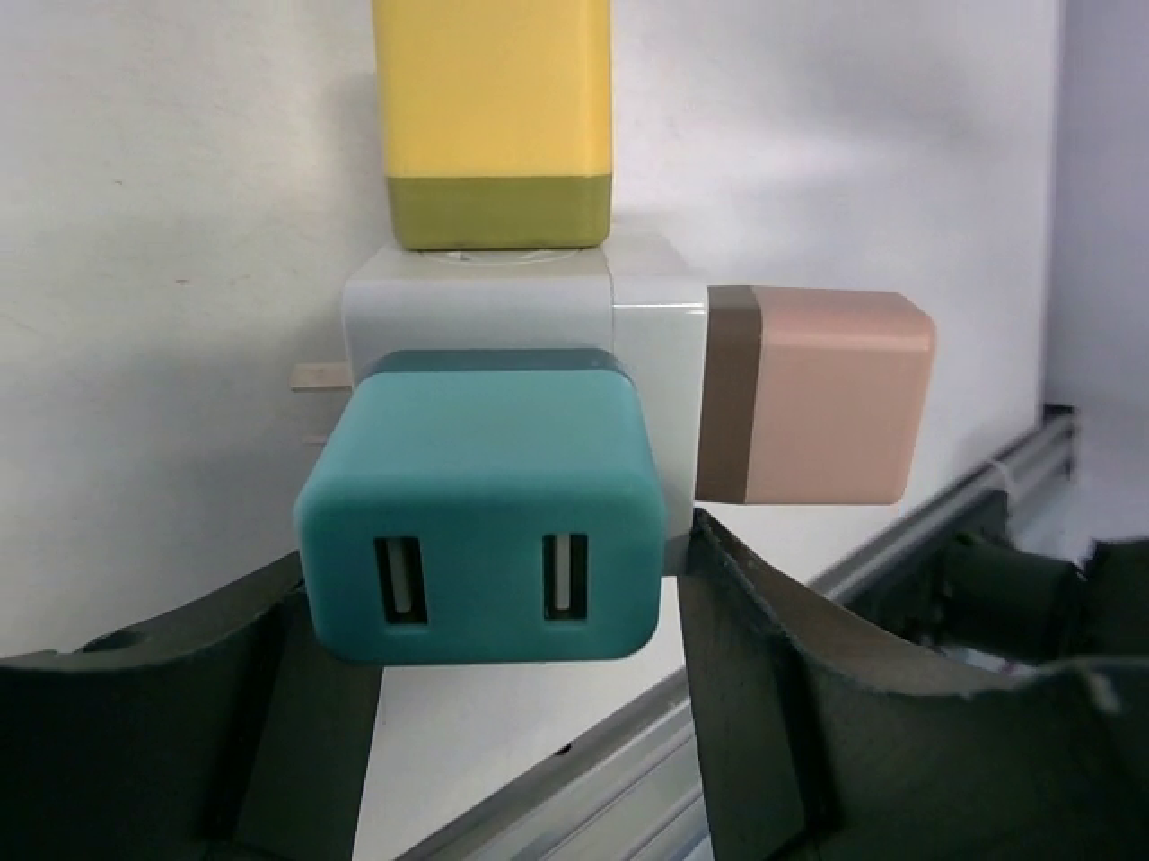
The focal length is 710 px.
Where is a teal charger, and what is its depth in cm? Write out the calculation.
Location: (480, 510)
Edge pixels: (295, 511), (663, 502)
Size in the image = sqrt((663 - 295)^2 + (511 - 502)^2) = 368 px
Actual size: about 4.2 cm
Depth = focal length * actual size / size in the image = 710 * 4.2 / 368 = 8.1 cm
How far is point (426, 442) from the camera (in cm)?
8.6
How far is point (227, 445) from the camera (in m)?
0.151
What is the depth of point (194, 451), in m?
0.147
